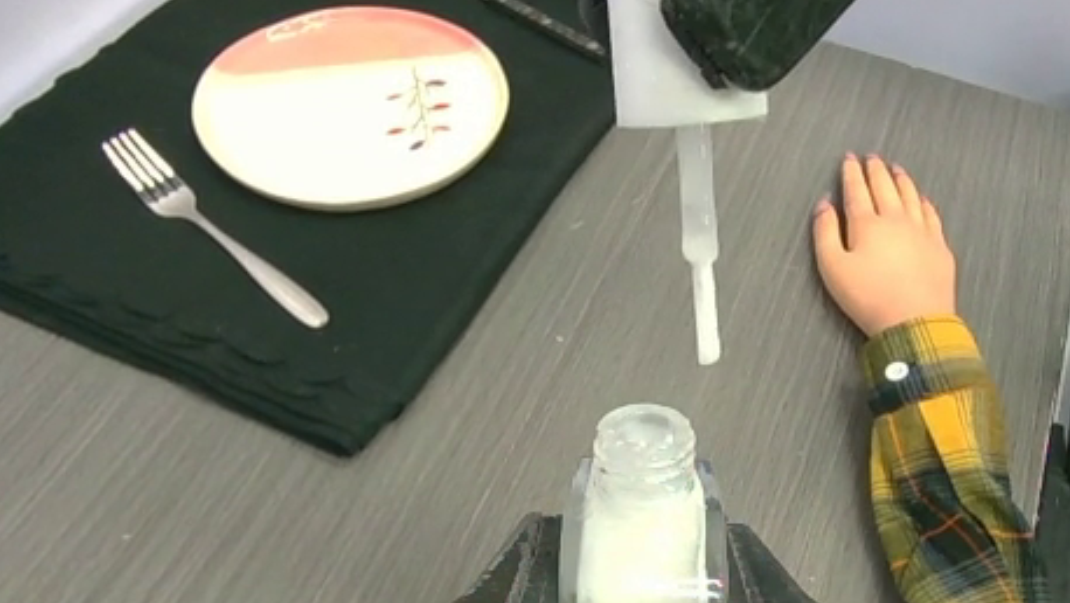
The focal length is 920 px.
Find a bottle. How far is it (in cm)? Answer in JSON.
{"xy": [645, 524], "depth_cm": 11.3}
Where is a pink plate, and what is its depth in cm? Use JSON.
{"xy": [339, 106], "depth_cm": 62.3}
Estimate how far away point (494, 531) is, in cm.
47.2
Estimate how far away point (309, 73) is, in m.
0.64
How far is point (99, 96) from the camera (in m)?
0.61
